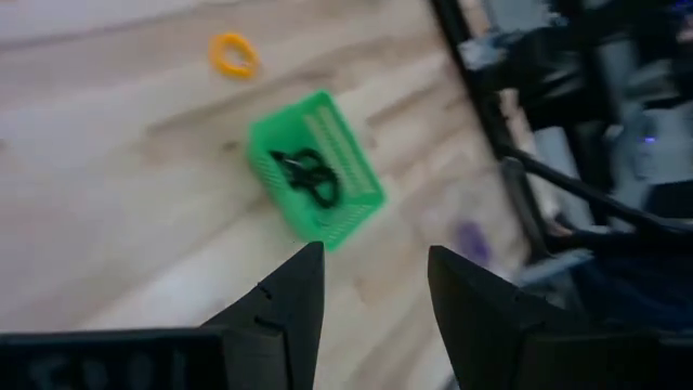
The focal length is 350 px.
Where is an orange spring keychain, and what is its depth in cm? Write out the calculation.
Position in the image: (227, 41)
Edges: (209, 50), (258, 59)
Apparent size = √((258 - 209)² + (59 - 50)²) = 50 px
Real size ≈ 6.0 cm
Distance = focal length · real size / apparent size = 350 · 6.0 / 50 = 42.0 cm
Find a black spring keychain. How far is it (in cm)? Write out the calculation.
Position in the image: (309, 173)
Edges: (292, 154), (334, 206)
Apparent size = √((334 - 292)² + (206 - 154)²) = 67 px
Real size ≈ 8.4 cm
Distance = focal length · real size / apparent size = 350 · 8.4 / 67 = 43.9 cm
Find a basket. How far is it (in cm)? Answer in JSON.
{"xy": [306, 125], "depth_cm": 43.9}
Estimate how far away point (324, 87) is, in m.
0.485
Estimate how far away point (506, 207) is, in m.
0.756
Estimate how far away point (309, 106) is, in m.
0.421
